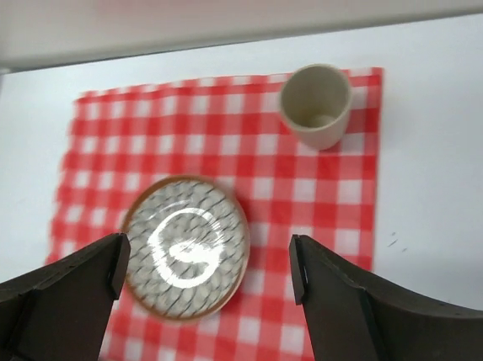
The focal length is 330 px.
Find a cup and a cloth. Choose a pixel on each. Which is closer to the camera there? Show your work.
Cup: at (315, 100), depth ≈ 40.8 cm
Cloth: at (216, 128), depth ≈ 50.6 cm
Depths: 40.8 < 50.6
Closer to the camera: cup
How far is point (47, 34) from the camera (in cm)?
58.8
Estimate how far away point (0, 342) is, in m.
0.07
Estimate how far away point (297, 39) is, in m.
0.49
